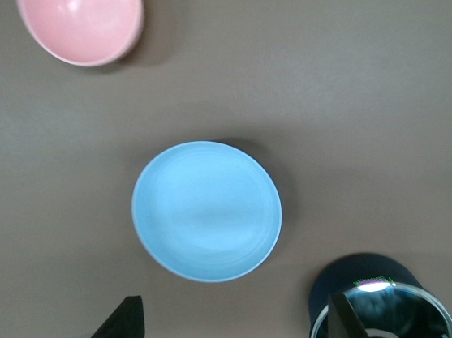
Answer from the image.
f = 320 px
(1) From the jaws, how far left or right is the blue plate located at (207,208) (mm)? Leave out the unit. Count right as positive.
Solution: -56
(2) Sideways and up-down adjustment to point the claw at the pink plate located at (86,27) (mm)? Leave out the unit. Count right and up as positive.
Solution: (-199, 230)
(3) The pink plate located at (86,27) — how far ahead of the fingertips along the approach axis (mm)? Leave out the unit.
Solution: 253
